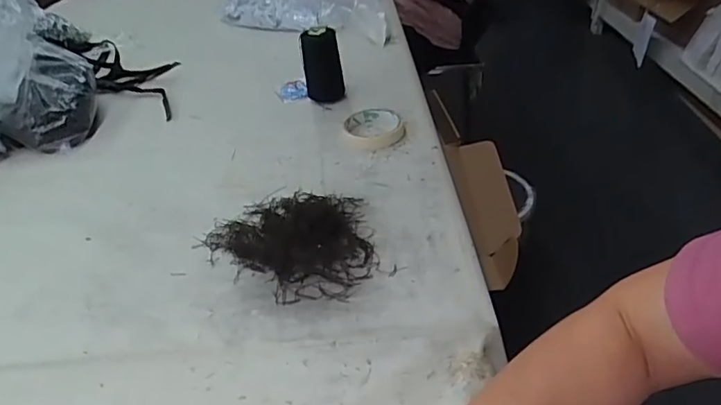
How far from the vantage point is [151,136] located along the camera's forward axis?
0.84 meters

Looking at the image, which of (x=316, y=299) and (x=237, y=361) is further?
(x=316, y=299)

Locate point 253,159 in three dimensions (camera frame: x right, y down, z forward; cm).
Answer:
(-14.8, -5.9, 73.9)

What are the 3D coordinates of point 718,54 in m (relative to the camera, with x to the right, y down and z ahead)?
(1.117, -0.462, 1.670)

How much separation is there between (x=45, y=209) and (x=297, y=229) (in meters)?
0.35

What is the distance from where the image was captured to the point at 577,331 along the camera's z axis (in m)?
0.35

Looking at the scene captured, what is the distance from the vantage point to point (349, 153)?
0.73 meters

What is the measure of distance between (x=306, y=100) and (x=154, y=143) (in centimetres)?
24.4

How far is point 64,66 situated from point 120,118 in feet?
0.37

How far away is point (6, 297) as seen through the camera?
547mm

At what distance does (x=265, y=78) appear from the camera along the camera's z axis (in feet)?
3.15

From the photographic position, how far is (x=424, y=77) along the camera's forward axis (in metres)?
1.50

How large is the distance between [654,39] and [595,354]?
6.228 feet

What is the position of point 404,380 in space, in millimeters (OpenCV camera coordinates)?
(35, 142, 428)

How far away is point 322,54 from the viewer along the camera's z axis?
84.2 centimetres

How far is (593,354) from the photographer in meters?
0.34

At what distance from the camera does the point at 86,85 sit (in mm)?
858

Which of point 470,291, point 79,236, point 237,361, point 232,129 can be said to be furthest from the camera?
point 232,129

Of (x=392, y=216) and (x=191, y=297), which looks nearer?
(x=191, y=297)

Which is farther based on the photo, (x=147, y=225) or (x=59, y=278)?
(x=147, y=225)

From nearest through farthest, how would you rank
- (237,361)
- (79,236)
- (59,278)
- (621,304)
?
1. (621,304)
2. (237,361)
3. (59,278)
4. (79,236)

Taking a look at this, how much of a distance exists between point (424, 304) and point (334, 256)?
0.369 feet

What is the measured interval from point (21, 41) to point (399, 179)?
2.118ft
